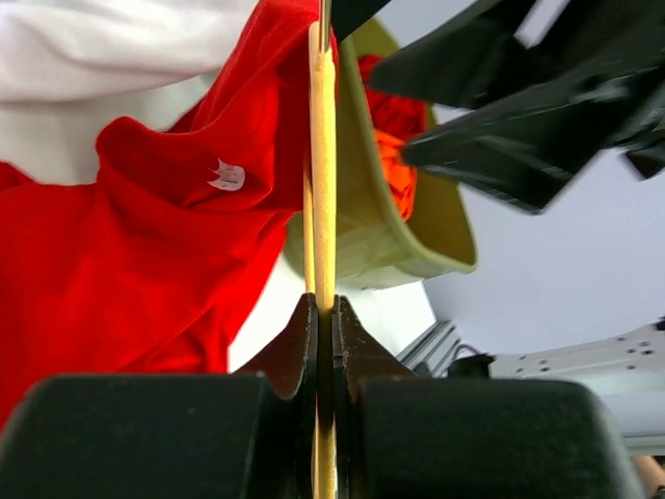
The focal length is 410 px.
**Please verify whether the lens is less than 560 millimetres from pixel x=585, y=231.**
no

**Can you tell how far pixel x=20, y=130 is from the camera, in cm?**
about 30.4 centimetres

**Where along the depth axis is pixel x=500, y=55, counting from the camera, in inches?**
about 9.4 inches

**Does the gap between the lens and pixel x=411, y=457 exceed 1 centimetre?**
yes

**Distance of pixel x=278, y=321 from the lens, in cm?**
about 46.1 centimetres

